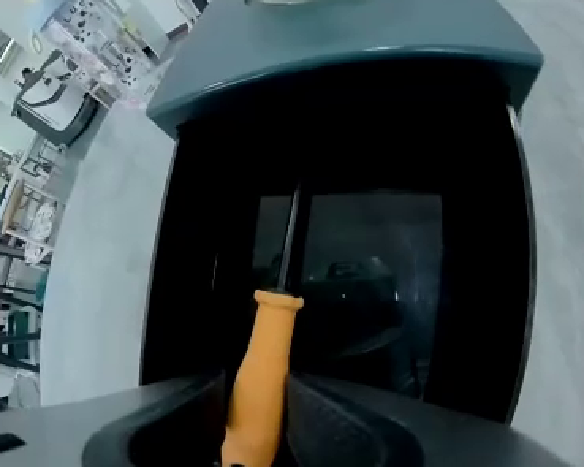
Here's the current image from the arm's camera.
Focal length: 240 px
The camera's distance to the open black box near column 347, row 244 comes out to 147 millimeters.
Seen from the camera, the orange-handled screwdriver near column 260, row 380 lies at a depth of 87 millimeters.
Of point column 53, row 178 and point column 138, row 89, the more distant from the viewpoint is point column 53, row 178.
Looking through the camera, point column 79, row 209 is about 276 millimeters away.
Out of point column 43, row 178 and point column 371, row 279, closest to the camera is point column 371, row 279.
